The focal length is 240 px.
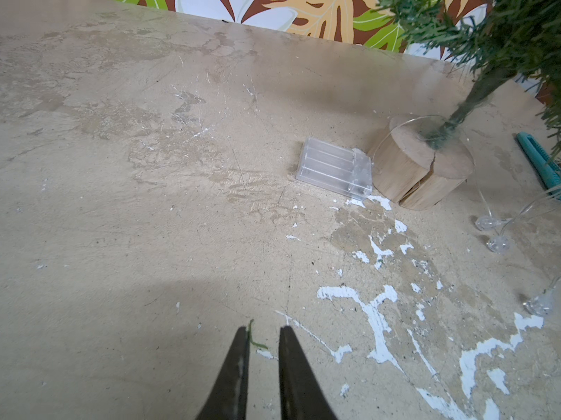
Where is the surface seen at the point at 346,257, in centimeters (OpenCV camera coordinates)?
(5.8, 4.0, 21.7)

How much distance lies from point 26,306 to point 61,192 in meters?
0.085

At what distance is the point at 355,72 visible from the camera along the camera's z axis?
1.426ft

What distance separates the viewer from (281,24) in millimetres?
472

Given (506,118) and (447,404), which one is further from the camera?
(506,118)

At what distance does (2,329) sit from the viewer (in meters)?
0.128

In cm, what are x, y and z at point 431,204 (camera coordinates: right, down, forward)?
(16.0, -0.6, 26.5)

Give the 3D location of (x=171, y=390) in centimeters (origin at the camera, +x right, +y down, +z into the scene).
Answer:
(-6.5, 10.0, 13.5)

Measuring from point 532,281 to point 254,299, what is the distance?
11.26 inches

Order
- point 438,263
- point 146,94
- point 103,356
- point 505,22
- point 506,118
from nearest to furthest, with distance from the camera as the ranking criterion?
point 103,356
point 505,22
point 438,263
point 146,94
point 506,118

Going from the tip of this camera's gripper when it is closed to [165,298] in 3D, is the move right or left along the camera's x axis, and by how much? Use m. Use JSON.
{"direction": "left", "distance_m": 0.074}

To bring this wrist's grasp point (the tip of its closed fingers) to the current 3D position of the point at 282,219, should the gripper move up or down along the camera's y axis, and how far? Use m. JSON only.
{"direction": "up", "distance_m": 0.041}

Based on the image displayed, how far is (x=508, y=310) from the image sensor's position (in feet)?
0.755

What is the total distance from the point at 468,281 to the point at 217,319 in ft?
0.765

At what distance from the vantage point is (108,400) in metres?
0.125

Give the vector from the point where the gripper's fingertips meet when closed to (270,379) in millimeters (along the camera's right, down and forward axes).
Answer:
(0, 52, 57)

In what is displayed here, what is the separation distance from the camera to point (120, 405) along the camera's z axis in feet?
0.414

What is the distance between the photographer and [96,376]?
12.9 cm

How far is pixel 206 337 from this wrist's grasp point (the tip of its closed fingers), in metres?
0.079

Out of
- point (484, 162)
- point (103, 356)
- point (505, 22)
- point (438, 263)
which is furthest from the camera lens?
point (484, 162)

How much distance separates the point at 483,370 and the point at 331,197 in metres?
0.174

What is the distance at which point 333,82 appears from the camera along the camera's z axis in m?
0.396

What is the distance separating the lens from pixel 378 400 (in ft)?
0.533

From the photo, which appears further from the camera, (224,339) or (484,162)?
(484,162)

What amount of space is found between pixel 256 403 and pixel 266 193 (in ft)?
0.504

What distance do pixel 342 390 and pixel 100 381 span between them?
148 millimetres

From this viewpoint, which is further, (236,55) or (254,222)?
(236,55)
